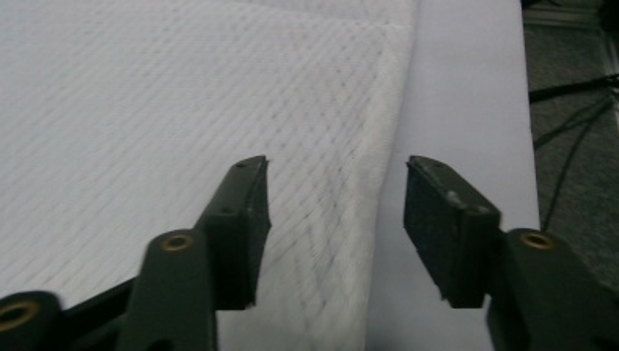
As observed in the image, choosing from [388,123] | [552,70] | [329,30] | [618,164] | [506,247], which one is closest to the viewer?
[506,247]

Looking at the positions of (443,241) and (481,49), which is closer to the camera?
(443,241)

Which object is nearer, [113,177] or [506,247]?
[506,247]

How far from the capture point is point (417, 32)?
15.6 cm

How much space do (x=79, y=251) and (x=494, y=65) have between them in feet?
0.606

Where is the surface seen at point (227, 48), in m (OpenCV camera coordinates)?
(-0.038, -0.059, 0.159)

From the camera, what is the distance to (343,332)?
110 millimetres

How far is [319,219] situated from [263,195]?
0.038m

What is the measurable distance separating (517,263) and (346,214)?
69 millimetres

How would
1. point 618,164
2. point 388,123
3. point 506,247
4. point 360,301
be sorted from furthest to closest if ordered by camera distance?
point 618,164 > point 388,123 > point 360,301 > point 506,247

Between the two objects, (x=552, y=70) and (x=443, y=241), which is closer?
(x=443, y=241)

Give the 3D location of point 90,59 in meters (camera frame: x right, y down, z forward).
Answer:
(-0.103, -0.054, 0.161)

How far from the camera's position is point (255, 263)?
0.077m

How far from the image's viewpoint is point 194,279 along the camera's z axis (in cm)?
5.9

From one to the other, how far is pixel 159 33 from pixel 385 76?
109mm

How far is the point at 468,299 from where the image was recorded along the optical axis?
7.3 cm

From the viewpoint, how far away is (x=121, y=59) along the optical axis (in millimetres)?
160

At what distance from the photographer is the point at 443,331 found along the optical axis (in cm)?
11.1

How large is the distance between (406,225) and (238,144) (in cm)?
7.6

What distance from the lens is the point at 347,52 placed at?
0.503 ft

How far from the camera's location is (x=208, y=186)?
134 mm

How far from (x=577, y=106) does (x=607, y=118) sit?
0.247 ft

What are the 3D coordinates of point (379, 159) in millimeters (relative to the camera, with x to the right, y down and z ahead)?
(27, -6, 132)
